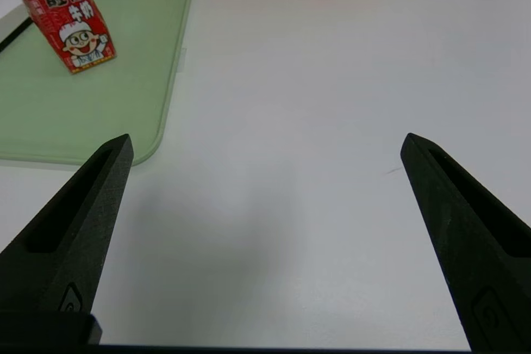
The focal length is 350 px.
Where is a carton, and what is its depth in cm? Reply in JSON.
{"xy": [67, 13], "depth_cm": 28.8}
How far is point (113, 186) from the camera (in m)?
0.102
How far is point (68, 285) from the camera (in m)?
0.072
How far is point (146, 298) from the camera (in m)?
0.252
